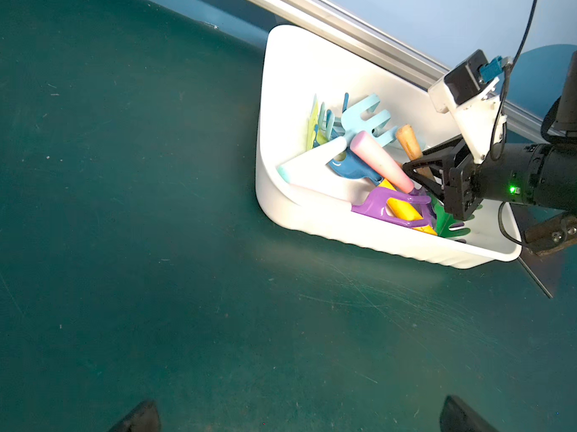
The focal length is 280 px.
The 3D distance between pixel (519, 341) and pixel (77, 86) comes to 23 in.
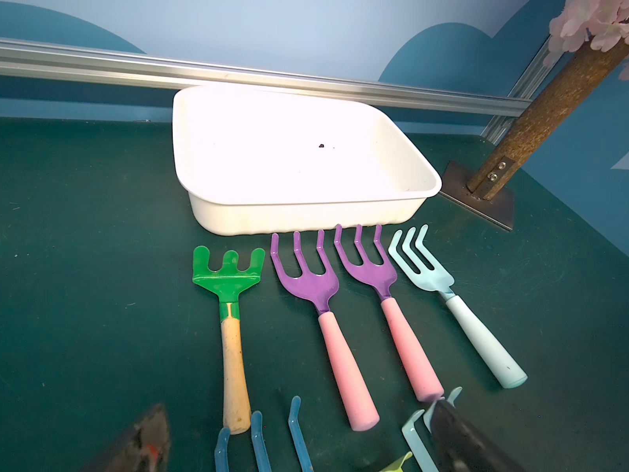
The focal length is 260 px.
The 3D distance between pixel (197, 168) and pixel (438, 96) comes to 19 in.
